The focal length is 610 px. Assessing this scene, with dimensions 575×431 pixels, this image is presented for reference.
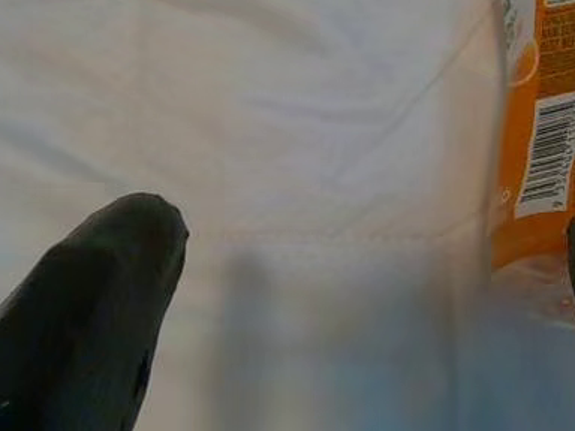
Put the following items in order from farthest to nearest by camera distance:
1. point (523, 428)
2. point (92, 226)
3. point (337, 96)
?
point (337, 96)
point (523, 428)
point (92, 226)

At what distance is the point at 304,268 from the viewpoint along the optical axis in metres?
0.172

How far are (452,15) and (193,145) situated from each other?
3.45 inches

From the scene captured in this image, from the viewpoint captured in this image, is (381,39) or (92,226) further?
(381,39)

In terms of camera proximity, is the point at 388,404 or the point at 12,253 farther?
the point at 12,253

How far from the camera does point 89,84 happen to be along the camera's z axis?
0.656 ft

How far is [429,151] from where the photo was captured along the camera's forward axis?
6.74 inches

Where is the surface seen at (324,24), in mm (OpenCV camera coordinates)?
(11, -59, 186)

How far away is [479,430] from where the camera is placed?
0.513 ft

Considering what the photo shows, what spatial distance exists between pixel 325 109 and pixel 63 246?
111 millimetres

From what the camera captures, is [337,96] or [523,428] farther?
[337,96]

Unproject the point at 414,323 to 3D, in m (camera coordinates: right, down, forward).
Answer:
(0.034, 0.029, 0.164)

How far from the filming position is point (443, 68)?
0.175 meters

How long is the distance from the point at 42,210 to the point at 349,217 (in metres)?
0.095

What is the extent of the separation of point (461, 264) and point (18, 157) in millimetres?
141

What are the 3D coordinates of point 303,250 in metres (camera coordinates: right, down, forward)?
(0.005, 0.010, 0.173)

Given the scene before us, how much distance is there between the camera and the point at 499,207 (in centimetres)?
13.7

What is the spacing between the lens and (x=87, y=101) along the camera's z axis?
0.199m

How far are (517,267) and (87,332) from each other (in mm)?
96

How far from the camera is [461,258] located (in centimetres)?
16.4

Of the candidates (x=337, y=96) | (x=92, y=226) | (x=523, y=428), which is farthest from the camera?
(x=337, y=96)

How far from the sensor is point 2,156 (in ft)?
0.662

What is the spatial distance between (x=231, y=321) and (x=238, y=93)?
0.068 m
